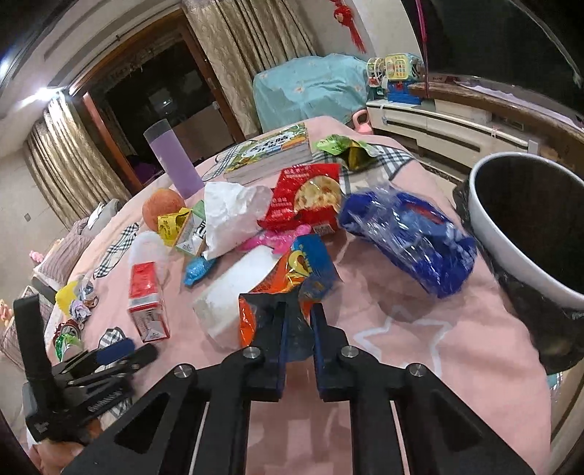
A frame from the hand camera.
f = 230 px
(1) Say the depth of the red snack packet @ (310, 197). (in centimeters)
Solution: 18.8 centimeters
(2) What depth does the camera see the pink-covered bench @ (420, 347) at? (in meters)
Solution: 0.106 meters
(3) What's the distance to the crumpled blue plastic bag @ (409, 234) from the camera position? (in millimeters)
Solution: 116 millimeters
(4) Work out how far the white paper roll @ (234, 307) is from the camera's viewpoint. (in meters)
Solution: 0.138 meters
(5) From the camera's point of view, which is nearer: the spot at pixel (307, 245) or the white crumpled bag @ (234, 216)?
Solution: The spot at pixel (307, 245)
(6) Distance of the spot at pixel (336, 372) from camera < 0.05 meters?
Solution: No
